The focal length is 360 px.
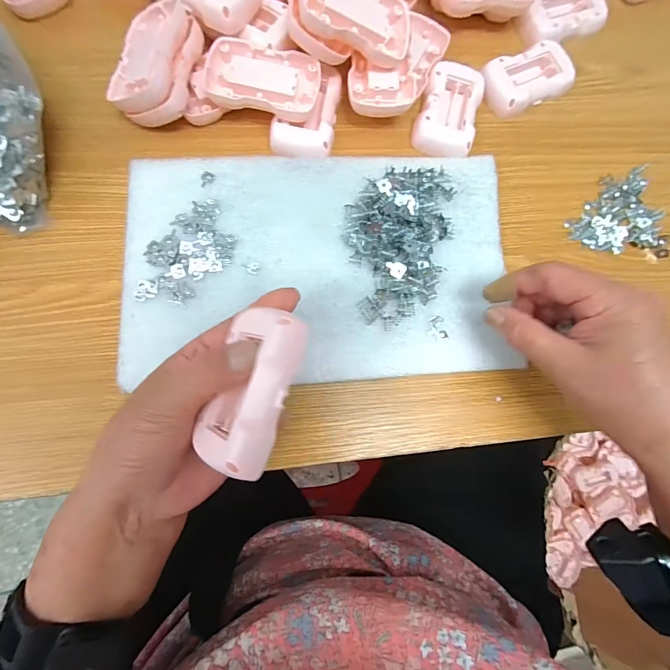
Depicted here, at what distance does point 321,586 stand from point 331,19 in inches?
16.24

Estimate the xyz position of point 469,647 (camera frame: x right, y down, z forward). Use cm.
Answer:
(7.8, 18.3, 21.2)

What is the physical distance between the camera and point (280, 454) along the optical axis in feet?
0.856

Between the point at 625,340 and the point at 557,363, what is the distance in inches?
1.38

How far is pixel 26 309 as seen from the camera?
265 mm

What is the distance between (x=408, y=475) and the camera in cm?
47.3

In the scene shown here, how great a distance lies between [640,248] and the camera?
0.334m

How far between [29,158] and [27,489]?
9.24 inches

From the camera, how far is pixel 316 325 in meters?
0.276

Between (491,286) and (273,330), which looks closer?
(273,330)

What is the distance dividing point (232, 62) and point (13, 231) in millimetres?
215

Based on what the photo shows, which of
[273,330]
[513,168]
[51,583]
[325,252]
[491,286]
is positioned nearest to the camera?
[273,330]

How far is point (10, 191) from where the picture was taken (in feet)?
0.827

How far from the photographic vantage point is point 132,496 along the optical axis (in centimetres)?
18.7

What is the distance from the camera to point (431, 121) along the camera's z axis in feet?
1.026

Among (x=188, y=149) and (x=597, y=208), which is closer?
(x=188, y=149)

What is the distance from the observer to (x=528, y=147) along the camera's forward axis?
34.0 centimetres

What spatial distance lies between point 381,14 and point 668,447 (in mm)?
353

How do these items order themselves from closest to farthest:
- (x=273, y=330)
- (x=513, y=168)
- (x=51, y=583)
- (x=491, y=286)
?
(x=273, y=330), (x=51, y=583), (x=491, y=286), (x=513, y=168)

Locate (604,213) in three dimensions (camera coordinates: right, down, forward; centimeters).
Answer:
(24.2, -11.0, 33.2)

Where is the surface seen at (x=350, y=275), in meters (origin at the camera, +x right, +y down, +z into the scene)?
(0.012, -0.048, 0.287)

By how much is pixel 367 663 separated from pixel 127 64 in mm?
459
